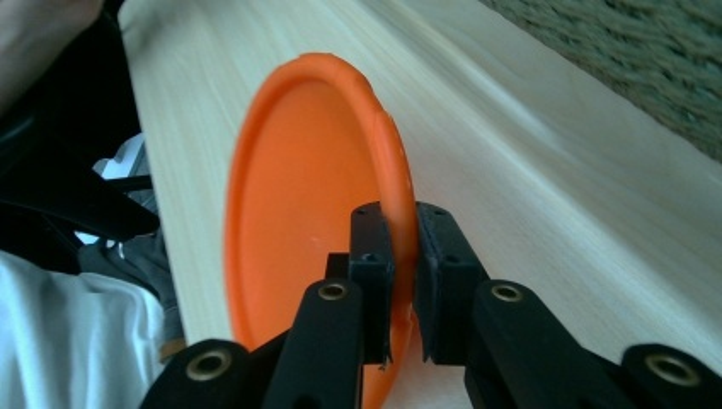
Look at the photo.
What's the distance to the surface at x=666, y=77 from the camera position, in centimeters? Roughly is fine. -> 12 cm.
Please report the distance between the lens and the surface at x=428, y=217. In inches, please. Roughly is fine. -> 4 in.
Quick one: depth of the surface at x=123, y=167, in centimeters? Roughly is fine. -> 166 cm.
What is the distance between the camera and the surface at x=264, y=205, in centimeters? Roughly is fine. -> 18 cm.
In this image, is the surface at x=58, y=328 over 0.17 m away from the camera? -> Yes.
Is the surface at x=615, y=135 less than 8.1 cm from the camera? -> No.
